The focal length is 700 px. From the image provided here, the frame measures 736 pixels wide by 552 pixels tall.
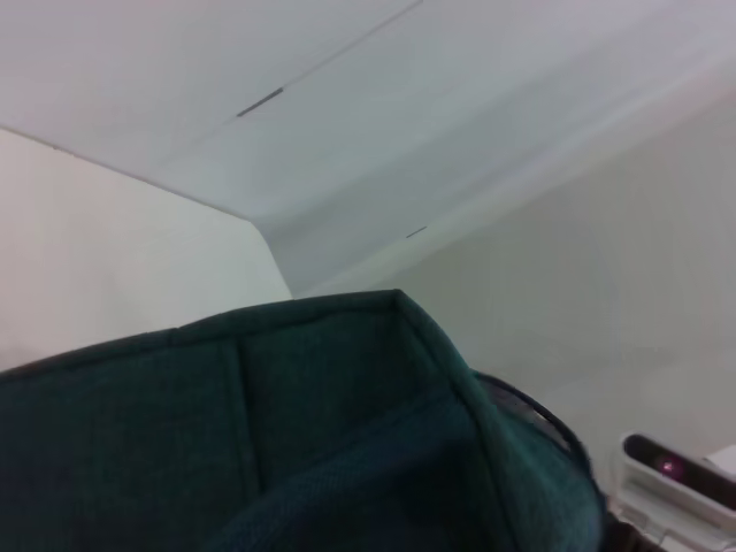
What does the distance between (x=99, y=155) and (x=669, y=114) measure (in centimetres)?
95.4

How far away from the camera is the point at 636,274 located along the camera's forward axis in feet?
4.315

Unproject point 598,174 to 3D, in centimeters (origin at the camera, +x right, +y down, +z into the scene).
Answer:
(44.1, -19.5, 130.8)

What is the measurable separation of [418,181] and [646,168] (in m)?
0.612

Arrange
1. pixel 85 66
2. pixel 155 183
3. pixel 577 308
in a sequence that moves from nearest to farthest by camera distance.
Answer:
pixel 85 66, pixel 155 183, pixel 577 308

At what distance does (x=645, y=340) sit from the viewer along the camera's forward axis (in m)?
1.323

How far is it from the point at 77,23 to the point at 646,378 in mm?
1223

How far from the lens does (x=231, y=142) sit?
0.571 metres

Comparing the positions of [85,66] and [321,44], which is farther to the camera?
[321,44]

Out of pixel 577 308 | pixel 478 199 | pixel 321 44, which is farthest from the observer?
pixel 577 308

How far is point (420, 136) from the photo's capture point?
0.743 meters

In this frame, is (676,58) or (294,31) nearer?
(294,31)

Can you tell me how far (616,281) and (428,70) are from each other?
2.811ft

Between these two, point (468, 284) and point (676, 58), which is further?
point (468, 284)

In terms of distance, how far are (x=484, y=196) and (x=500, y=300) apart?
12.29 inches

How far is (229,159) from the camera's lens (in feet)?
1.975

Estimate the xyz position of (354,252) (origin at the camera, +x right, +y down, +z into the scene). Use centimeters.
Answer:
(-0.9, -4.2, 109.2)

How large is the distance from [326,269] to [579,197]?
52.5 cm

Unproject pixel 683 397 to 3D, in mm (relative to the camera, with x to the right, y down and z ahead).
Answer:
(602, 221, 1319)

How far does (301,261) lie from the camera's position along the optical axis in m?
1.018

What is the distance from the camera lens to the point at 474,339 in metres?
1.381

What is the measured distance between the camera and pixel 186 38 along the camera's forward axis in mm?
418

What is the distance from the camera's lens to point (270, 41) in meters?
0.458
